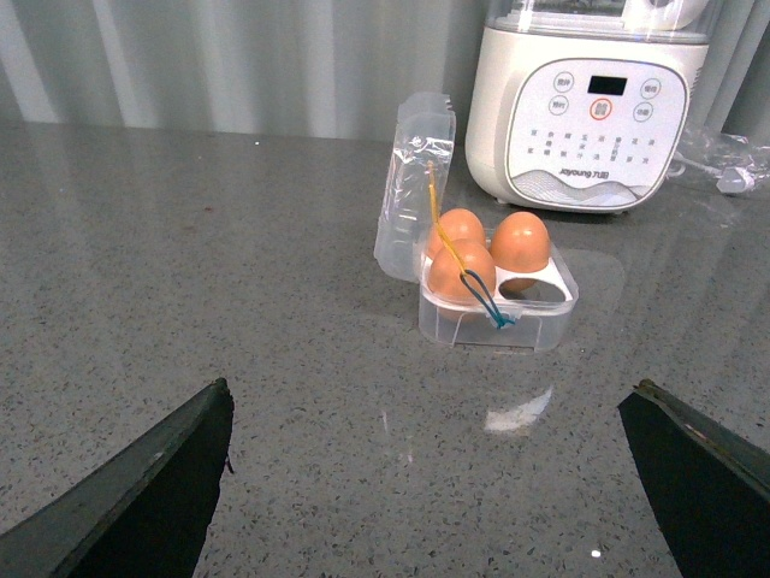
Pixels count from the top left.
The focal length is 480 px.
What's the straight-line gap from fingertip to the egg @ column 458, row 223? 24.5 centimeters
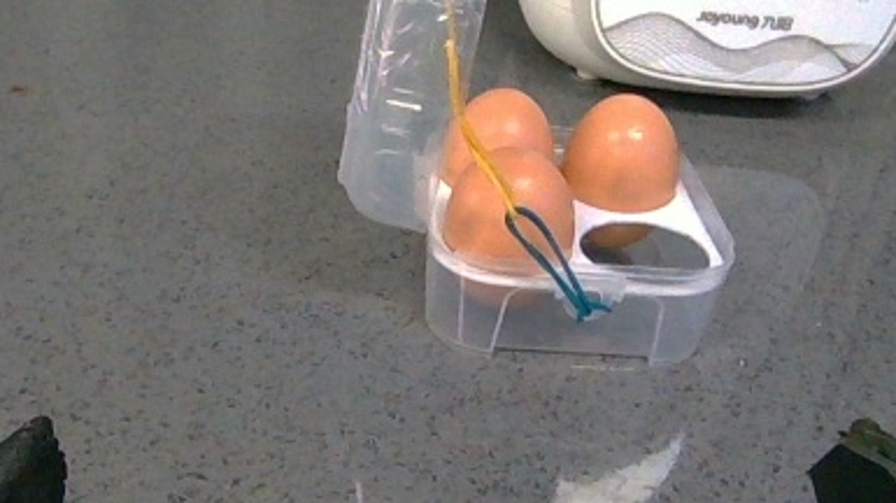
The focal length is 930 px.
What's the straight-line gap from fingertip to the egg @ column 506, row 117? 24.4 centimeters
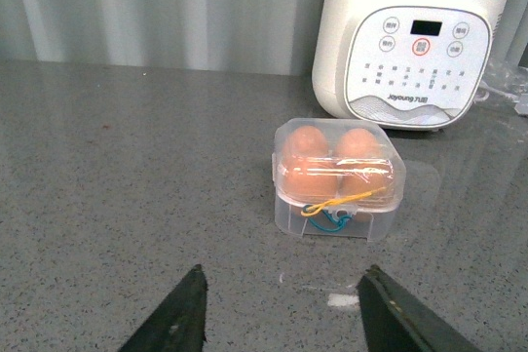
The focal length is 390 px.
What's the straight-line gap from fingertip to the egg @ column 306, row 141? 24.2 centimeters
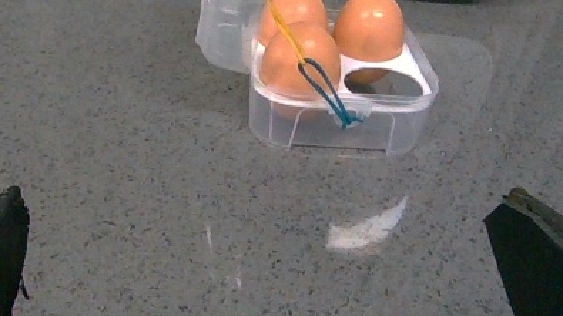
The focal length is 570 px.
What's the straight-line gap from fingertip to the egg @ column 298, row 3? 24.5 centimeters
